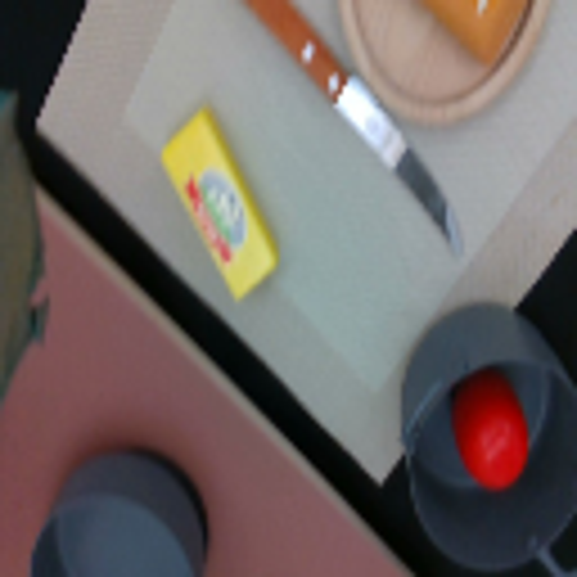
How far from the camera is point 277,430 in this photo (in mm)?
417

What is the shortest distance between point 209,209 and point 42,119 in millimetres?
123

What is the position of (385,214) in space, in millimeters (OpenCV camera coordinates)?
(66, -40, 370)

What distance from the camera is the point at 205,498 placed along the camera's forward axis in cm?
43.2

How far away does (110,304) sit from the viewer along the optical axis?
39.3 centimetres

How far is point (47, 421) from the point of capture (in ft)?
1.397

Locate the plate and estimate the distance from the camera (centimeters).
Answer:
(430, 92), 34.0 centimeters

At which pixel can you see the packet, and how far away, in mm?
[223,205], 353 mm

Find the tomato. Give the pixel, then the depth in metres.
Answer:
(489, 430), 0.358 metres

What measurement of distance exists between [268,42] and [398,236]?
128 mm

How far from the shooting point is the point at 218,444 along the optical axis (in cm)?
41.9

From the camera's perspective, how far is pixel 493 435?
35.7 cm

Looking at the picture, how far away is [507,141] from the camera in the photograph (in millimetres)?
352

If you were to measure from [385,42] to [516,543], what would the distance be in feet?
0.859

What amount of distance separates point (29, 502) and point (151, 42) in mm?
292

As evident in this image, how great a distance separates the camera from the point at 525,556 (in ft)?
1.207

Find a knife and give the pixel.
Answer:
[367, 119]

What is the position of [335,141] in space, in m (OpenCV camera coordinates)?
(0.031, -0.075, 0.360)
